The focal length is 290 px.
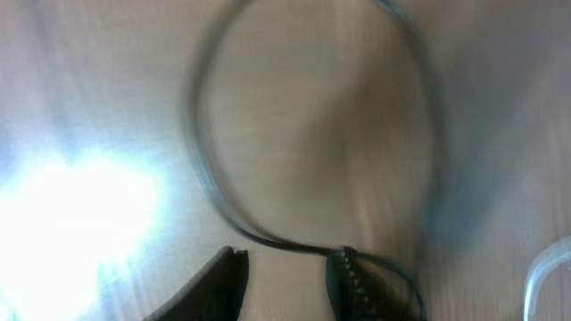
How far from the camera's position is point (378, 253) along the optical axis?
23.8cm

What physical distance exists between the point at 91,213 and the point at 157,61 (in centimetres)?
11.0

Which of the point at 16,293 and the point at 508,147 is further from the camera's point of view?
the point at 508,147

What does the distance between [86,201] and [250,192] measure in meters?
0.11

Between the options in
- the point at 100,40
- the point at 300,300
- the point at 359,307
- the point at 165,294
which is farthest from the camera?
the point at 300,300

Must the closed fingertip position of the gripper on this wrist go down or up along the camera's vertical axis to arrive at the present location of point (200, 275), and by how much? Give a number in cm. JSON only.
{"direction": "down", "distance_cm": 5.1}

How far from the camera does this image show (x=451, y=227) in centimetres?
24.9

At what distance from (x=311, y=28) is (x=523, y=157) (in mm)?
219

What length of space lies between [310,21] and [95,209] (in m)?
0.20

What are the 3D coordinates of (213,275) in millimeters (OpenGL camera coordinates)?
(-19, -29, -73)

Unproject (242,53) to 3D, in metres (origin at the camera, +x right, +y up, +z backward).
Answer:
(-0.031, 0.074, -0.199)

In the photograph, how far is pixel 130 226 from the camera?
19.8 cm

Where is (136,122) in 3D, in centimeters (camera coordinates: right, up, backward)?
(-10.1, 2.5, -19.1)

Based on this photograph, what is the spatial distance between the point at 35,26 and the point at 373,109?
228mm

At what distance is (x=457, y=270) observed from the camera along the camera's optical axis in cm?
25.5

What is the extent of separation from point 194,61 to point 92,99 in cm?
6.9

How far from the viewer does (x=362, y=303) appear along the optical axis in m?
0.06

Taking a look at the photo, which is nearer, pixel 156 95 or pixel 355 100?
pixel 156 95

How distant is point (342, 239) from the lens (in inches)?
9.05

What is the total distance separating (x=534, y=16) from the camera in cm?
24.1

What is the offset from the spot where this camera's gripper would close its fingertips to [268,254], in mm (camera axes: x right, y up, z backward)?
(-13, -37, -124)

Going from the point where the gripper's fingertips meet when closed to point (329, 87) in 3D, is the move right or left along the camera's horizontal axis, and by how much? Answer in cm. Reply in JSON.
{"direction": "right", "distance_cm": 3.2}

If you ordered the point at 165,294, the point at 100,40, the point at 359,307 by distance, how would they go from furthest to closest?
the point at 165,294, the point at 100,40, the point at 359,307

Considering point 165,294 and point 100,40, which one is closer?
point 100,40

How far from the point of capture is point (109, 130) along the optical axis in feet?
0.62

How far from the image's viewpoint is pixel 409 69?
8.83 inches

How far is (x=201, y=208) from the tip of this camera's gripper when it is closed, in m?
0.13
